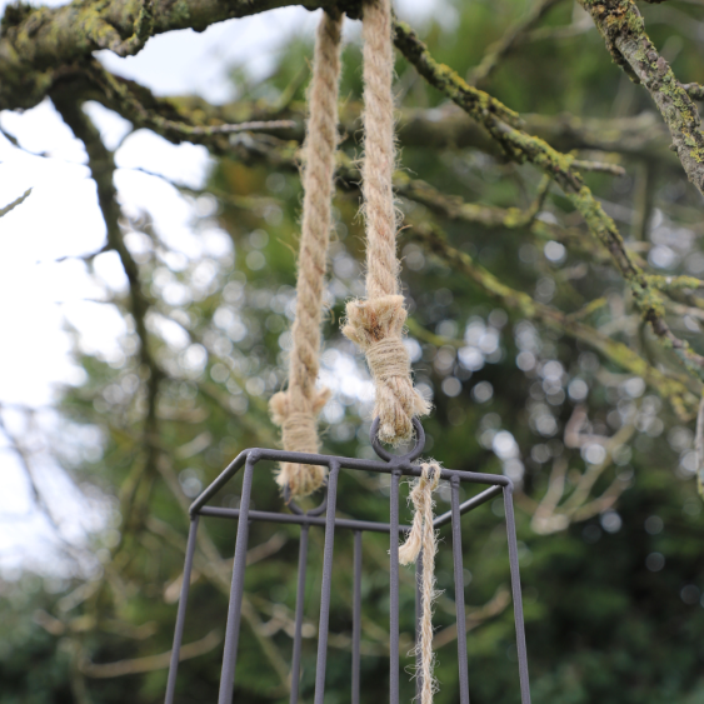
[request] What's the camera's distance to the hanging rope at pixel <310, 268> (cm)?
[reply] About 83.0 centimeters from the camera.
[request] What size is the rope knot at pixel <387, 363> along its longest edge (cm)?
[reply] About 10.6 centimeters.
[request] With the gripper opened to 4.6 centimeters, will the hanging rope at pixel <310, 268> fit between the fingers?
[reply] Yes
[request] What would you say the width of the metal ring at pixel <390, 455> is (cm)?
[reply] roughly 3.8 centimeters
